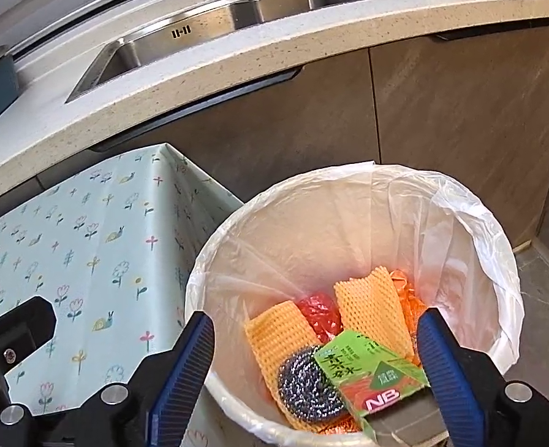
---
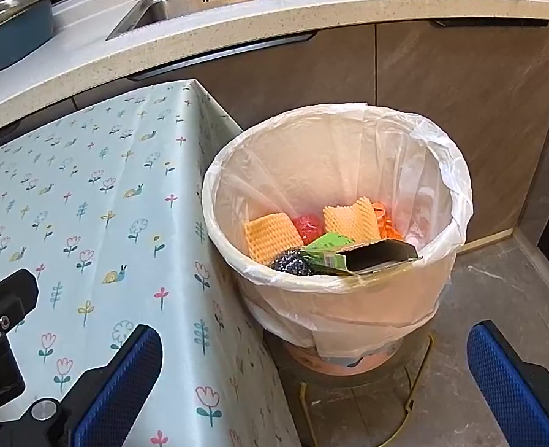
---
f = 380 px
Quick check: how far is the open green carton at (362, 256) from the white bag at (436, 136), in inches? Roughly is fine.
~7in

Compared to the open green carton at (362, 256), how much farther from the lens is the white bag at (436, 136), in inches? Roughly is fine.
~4in

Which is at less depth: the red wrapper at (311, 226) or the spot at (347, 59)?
The red wrapper at (311, 226)

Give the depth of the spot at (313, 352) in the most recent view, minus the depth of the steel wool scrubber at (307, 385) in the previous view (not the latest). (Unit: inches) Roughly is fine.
2in

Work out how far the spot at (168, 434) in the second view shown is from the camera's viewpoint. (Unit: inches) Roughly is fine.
~7in

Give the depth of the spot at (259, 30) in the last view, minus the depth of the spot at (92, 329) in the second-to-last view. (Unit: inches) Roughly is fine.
10in

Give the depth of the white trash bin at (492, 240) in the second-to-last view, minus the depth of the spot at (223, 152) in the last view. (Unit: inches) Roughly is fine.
-6in

